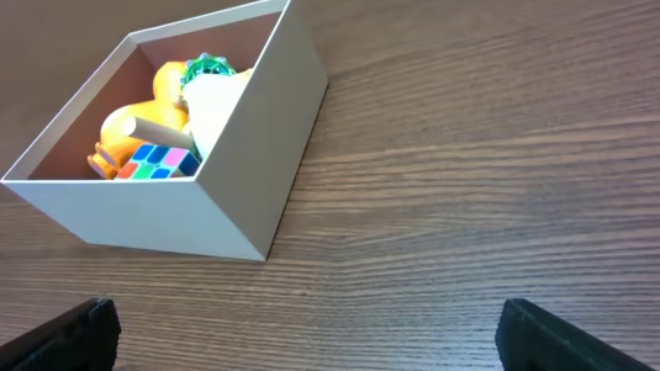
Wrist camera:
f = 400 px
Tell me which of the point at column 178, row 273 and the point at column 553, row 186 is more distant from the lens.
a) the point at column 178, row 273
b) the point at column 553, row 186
a
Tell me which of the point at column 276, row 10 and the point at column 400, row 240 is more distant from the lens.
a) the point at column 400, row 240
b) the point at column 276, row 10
b
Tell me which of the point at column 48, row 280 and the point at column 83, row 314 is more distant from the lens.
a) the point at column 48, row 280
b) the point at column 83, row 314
a
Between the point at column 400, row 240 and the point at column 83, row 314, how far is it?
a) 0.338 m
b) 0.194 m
b
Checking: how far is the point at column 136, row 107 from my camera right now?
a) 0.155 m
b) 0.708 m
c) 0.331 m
c
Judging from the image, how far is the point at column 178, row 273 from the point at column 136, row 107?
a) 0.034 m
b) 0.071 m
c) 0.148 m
c
